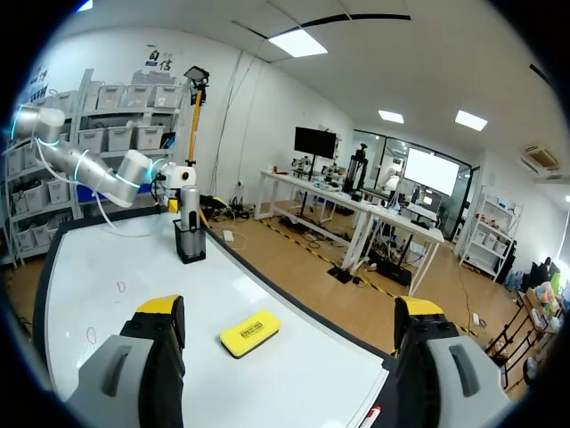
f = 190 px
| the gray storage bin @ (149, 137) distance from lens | 126.6 cm |
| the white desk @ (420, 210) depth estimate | 159.1 cm |
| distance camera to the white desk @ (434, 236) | 129.0 cm |
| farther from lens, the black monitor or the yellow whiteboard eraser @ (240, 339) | the black monitor |
